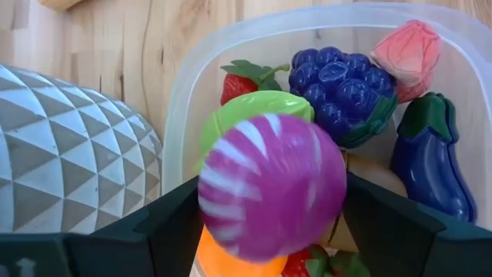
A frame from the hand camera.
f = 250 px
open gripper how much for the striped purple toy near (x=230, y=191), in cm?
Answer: 5.1 cm
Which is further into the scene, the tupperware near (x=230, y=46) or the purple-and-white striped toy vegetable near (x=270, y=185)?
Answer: the tupperware
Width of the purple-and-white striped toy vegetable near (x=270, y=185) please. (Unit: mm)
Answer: 52 mm
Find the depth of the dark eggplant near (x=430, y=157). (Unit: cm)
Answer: 12.2 cm
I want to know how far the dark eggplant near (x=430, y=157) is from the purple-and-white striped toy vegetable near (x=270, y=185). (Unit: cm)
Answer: 9.5 cm
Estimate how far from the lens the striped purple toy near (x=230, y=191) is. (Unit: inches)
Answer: 3.0 in
